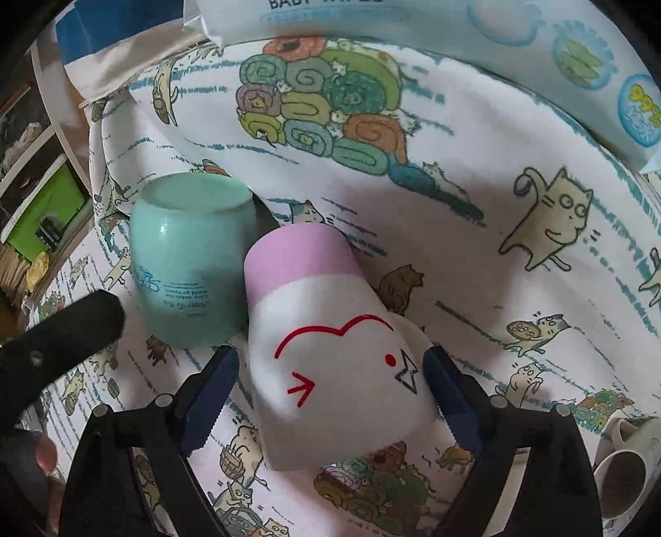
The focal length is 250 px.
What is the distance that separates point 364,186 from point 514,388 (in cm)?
17.4

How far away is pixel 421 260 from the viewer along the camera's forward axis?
123 millimetres

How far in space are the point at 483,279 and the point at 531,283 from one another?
2.5 centimetres

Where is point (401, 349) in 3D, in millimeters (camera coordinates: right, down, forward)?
(27, 27, 93)

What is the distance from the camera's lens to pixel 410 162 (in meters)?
0.082

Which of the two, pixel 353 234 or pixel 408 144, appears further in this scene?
pixel 353 234

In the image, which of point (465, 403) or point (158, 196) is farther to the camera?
point (158, 196)

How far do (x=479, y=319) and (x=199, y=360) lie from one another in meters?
0.172

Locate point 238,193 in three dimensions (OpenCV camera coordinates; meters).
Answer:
(-0.051, -0.048, 0.129)

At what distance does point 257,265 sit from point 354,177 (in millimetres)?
62

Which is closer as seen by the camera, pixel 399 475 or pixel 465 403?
pixel 465 403

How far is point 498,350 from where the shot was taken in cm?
13.7

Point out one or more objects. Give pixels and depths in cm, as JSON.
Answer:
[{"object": "cat-print sheet", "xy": [516, 198], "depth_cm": 6.8}, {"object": "white cup", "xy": [330, 371], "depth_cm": 7.9}]

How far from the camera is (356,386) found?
77mm

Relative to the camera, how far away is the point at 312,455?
0.219ft

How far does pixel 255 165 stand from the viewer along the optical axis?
0.390 feet

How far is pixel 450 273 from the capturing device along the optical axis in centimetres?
11.8

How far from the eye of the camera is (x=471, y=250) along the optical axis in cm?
9.9
